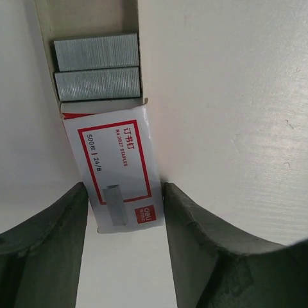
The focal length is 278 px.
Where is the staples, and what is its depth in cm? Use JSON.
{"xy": [97, 84], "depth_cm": 11.6}
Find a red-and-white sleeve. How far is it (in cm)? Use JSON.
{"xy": [118, 161], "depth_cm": 12.8}
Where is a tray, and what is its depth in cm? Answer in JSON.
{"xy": [87, 15], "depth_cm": 10.9}
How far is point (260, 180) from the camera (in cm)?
14.7
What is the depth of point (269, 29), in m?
0.111
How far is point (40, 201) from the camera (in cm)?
15.9
